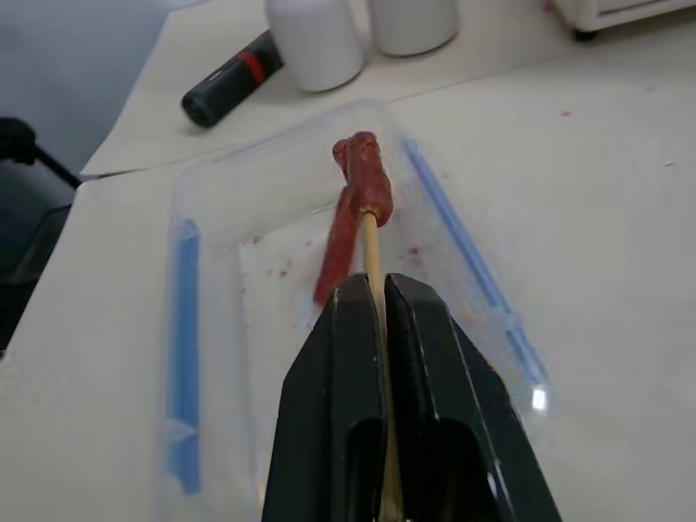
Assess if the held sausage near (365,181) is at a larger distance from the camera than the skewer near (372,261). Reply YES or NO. YES
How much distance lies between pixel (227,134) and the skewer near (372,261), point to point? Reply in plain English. The Euclidean distance from pixel (227,134) to the skewer near (372,261) measures 33.9 cm.
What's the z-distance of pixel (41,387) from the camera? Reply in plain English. Pixel (41,387) lies at roughly 27.7 cm from the camera.
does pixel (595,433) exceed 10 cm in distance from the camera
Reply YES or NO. YES
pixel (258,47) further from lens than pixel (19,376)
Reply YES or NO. YES
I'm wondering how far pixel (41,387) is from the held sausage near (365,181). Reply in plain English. Measured point to point, the held sausage near (365,181) and pixel (41,387) are 27.2 cm apart.
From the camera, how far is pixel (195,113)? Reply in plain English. The estimated depth of pixel (195,113) from the camera is 39.7 cm.
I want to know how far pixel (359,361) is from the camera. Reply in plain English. The distance between the camera and pixel (359,361) comes out to 6.5 cm.
